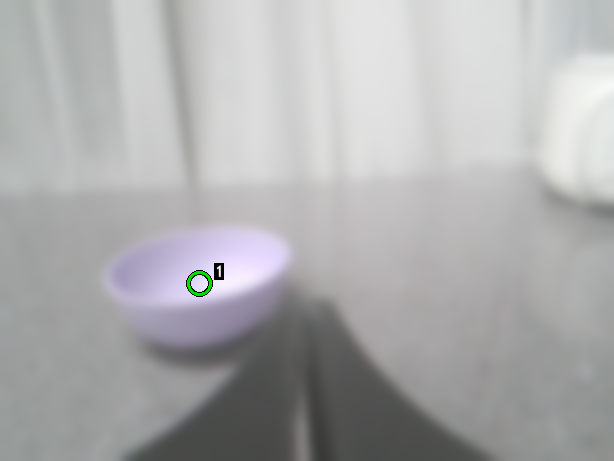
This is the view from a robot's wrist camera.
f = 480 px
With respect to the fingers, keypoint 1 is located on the left.
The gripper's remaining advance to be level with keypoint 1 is 10.1 in.
